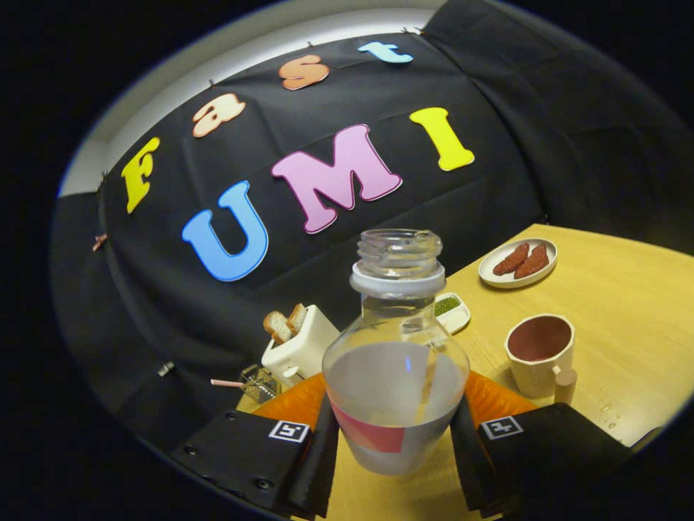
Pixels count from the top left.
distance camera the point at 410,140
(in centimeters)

70.0cm or so.

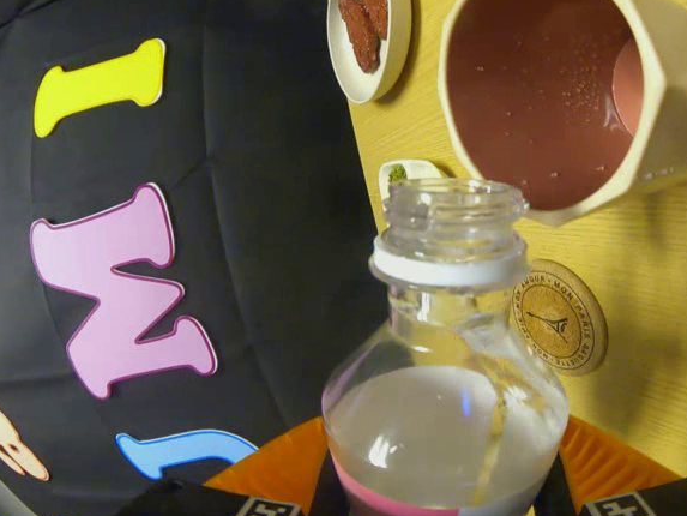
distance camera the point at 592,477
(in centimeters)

7.3cm or so.

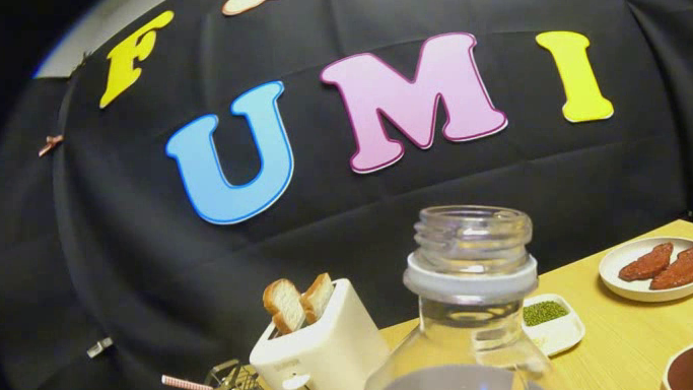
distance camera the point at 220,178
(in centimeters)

72.6cm or so.

